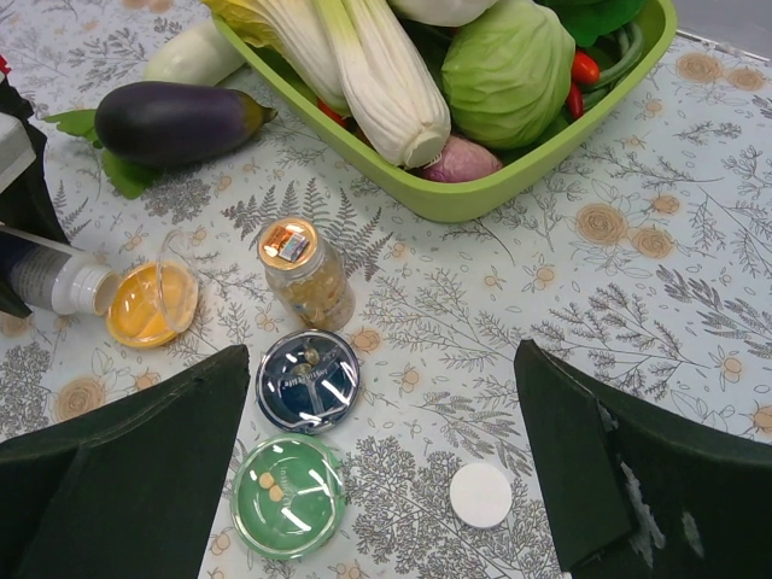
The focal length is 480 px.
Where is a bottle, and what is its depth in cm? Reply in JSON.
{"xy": [57, 278], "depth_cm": 33.0}
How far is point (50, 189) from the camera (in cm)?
46.2
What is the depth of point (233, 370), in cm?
13.4
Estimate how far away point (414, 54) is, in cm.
31.9
